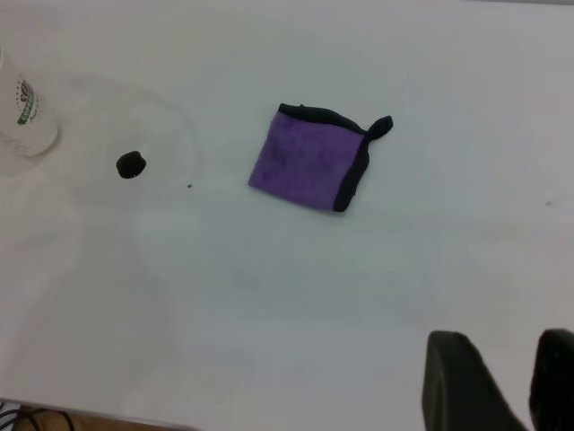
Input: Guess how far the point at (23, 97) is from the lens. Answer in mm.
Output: about 575 mm
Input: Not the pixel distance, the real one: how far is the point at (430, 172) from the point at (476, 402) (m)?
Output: about 0.512 m
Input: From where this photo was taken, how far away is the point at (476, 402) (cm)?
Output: about 9.1 cm
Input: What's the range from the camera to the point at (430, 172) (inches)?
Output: about 22.9 in
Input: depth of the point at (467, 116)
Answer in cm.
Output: about 61.8 cm
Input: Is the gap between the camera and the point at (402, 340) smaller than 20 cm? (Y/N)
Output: N
